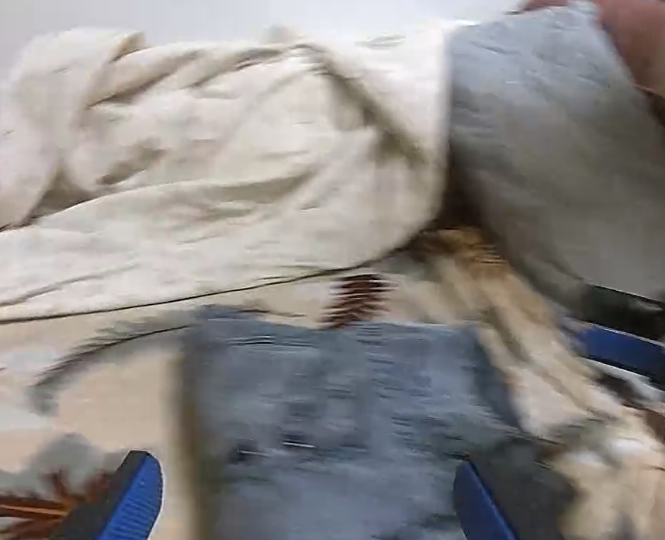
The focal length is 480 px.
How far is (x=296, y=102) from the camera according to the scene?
64.1 cm

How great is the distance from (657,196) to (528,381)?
376 millimetres

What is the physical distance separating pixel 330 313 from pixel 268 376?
0.624ft

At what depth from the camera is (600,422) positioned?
1.218 feet

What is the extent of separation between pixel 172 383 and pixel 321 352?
128 millimetres

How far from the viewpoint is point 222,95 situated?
597 mm

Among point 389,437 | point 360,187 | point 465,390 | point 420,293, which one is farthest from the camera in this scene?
point 360,187

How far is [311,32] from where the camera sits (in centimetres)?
83.8

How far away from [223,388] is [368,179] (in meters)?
0.412

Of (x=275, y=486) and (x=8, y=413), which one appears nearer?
(x=275, y=486)

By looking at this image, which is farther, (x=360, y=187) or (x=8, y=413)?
(x=360, y=187)

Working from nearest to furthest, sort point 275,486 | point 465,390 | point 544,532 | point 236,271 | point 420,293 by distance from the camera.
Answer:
point 544,532 < point 275,486 < point 465,390 < point 236,271 < point 420,293

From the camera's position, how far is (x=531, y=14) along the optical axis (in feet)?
2.334

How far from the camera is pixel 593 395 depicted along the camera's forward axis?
429 millimetres

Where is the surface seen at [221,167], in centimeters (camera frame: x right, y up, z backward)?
(-13.8, 13.2, -58.5)

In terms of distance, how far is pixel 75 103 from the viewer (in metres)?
0.467

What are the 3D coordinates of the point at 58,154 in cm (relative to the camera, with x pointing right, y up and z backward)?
(-30.9, 14.2, -47.1)

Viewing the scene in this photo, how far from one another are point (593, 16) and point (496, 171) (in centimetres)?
43.9

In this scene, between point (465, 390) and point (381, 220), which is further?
point (381, 220)

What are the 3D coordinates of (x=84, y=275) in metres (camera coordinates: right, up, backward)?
(-0.250, -0.001, -0.436)

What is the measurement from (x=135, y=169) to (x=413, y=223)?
35.9cm

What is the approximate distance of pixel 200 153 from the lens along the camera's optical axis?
22.40 inches

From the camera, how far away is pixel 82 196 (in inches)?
20.02
